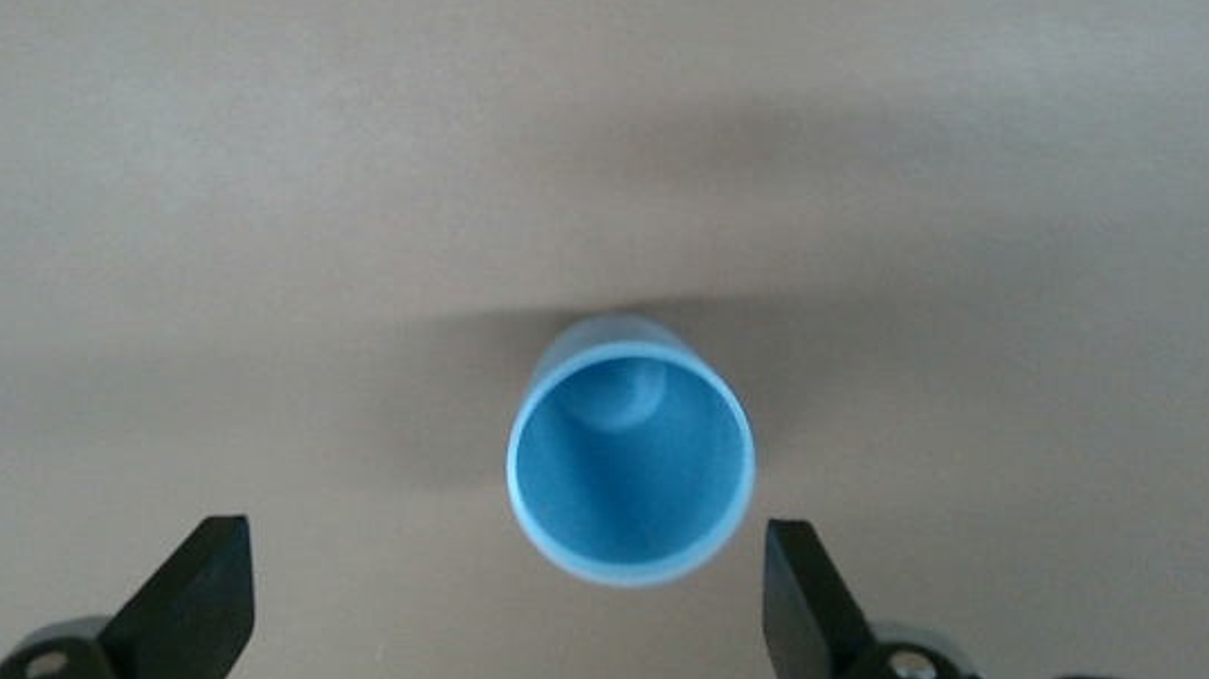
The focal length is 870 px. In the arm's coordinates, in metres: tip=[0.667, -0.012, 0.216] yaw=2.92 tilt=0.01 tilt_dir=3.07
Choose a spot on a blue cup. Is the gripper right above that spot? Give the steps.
Blue cup: pixel (632, 446)
Going straight down, the gripper lands at: (532, 348)
Gap right in the picture ≈ 0.040 m
Gap up in the picture ≈ -0.036 m
Picture right, in the arm's axes = (cos(yaw), sin(yaw)) = (cos(2.92), sin(2.92)) = (-0.976, 0.220)
Picture up, in the arm's axes = (-sin(yaw), cos(yaw)) = (-0.220, -0.976)
Move = gap right × picture right + gap up × picture up = 0.040 × (-0.976, 0.220) + (-0.036) × (-0.220, -0.976) = (-0.031, 0.044) m
Target = tip + move = (0.667, -0.012) + (-0.031, 0.044) = (0.636, 0.032) m
Distance to move = √((-0.031)² + 0.044²) = 0.054 m
Lined up (within 0.02 m)? 0.054 ≥ 0.02, so no
